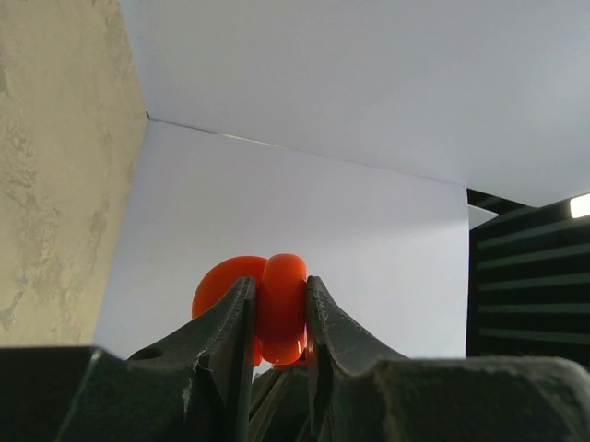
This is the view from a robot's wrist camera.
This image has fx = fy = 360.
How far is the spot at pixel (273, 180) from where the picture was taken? Approx. 91.9cm
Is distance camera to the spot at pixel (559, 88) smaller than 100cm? Yes
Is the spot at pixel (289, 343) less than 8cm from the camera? No
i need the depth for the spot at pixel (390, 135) Approx. 86.1cm
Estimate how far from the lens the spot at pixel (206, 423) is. Approx. 6.4cm
